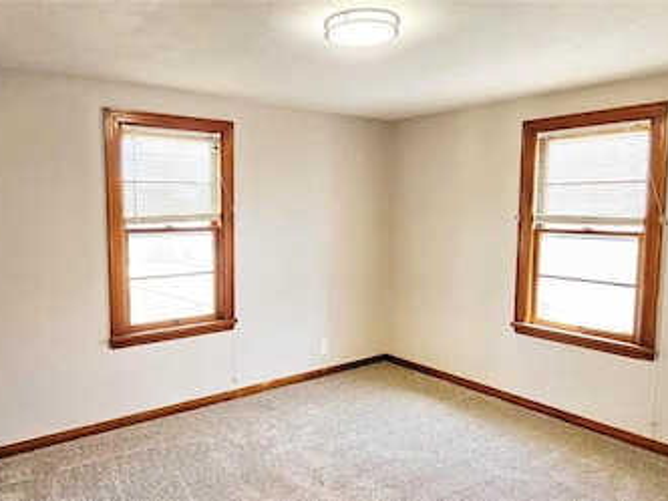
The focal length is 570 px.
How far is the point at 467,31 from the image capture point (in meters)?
2.42

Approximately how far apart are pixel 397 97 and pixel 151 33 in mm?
1829

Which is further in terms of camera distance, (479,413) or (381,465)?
(479,413)

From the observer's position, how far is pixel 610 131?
343 centimetres

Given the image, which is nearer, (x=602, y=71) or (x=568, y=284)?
(x=602, y=71)

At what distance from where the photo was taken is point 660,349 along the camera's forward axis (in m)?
3.28

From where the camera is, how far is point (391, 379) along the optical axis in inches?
181

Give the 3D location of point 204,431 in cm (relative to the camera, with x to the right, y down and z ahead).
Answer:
(-81, 112, 351)

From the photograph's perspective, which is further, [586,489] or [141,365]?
[141,365]

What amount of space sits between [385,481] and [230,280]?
5.77 feet

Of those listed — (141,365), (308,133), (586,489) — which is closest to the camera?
(586,489)

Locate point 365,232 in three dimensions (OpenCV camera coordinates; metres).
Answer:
(0.26, -0.15, 4.83)

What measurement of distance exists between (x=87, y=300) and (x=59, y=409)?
2.15ft

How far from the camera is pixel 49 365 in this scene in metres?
3.27

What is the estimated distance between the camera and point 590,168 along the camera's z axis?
3.56 metres

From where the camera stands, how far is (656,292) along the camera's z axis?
327cm

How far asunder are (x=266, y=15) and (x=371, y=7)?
41 centimetres

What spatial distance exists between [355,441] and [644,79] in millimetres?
2672

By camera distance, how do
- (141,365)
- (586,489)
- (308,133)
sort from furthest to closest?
(308,133)
(141,365)
(586,489)

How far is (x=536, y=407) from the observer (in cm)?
390

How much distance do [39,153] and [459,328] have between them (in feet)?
10.3

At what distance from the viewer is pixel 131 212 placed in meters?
3.53

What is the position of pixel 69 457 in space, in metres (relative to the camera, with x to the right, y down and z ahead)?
(-1.47, 1.15, 3.12)
